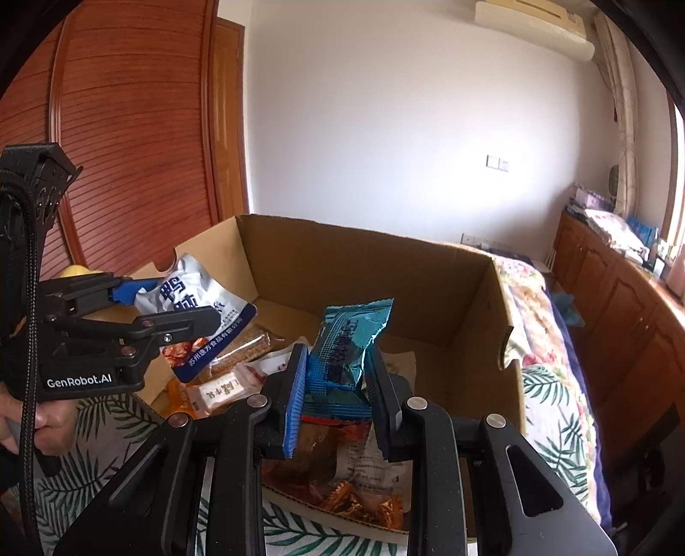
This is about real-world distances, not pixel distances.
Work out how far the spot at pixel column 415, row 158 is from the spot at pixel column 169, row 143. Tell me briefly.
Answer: I'd say 145.9 centimetres.
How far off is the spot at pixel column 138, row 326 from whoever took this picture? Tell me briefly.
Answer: I'd say 10.1 centimetres.
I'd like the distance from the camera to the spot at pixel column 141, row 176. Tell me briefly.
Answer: Its depth is about 68.5 centimetres.
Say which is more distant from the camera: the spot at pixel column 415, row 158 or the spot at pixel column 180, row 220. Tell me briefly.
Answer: The spot at pixel column 415, row 158, it's more distant.
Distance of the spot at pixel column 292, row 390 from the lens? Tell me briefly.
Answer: Looks like 8.3 centimetres.
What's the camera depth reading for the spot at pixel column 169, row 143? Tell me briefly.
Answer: That's 75.4 centimetres.
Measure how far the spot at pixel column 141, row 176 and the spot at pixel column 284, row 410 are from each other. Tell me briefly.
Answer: ~99.5 centimetres
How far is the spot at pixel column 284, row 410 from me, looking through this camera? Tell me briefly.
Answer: Roughly 7.2 centimetres from the viewpoint.
